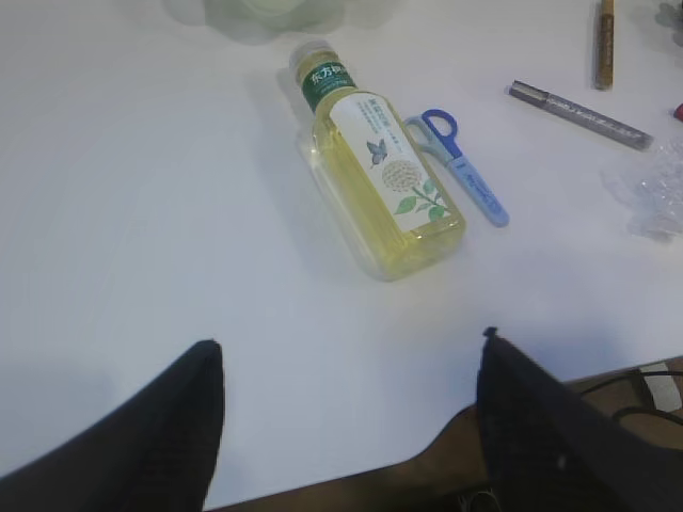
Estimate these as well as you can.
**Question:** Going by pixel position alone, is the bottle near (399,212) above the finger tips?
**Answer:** yes

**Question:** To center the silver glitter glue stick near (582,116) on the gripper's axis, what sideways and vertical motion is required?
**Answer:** right: 8.2 in; up: 0.2 in

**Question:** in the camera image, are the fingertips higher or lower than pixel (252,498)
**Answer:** higher

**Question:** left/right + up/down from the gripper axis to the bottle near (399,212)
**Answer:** right: 1.4 in; down: 1.4 in

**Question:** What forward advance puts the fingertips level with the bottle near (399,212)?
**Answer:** 9.1 in

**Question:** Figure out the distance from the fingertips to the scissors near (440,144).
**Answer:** 13.9 in

